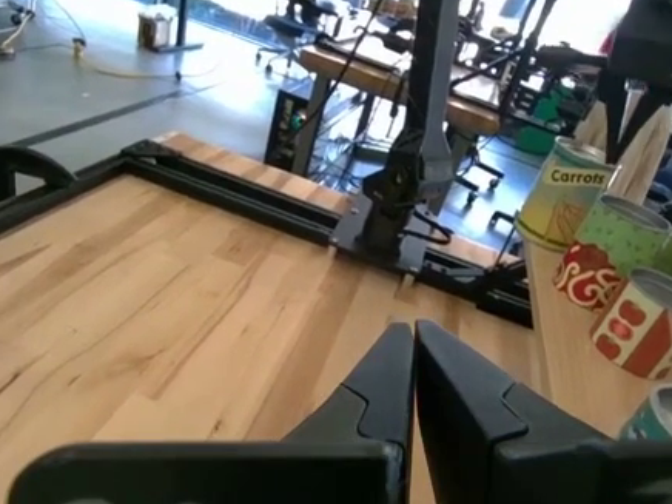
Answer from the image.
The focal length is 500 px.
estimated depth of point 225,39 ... 5210 millimeters
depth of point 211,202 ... 689 millimeters
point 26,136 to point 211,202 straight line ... 2312 millimeters
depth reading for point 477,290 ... 647 millimeters
